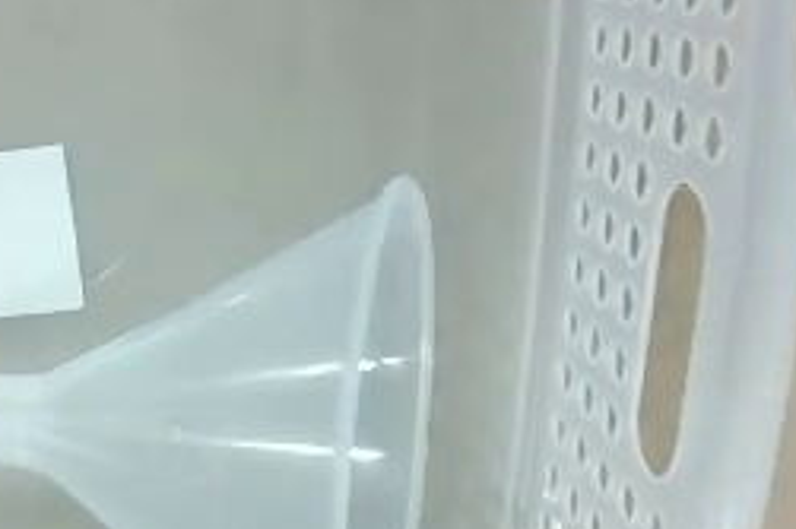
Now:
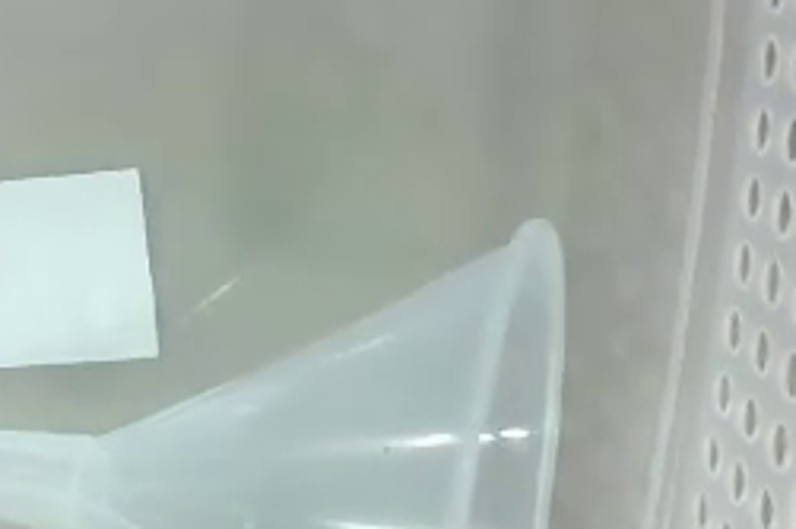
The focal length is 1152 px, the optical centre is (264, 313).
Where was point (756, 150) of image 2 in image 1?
[590, 116]
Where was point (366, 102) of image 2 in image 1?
[256, 84]
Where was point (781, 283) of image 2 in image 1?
[614, 227]
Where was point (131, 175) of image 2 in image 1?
[56, 151]
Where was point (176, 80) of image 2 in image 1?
[92, 68]
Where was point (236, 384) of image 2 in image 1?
[149, 330]
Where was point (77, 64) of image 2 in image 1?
[7, 57]
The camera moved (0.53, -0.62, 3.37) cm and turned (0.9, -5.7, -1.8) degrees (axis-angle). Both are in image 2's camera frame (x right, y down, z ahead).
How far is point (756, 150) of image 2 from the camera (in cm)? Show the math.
Match in image 1: (590, 116)
Lens distortion: too large to triangulate
Depth ≈ 18.9 cm
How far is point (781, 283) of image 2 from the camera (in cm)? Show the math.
Match in image 1: (614, 227)
Lens distortion: too large to triangulate
Depth ≈ 17.8 cm
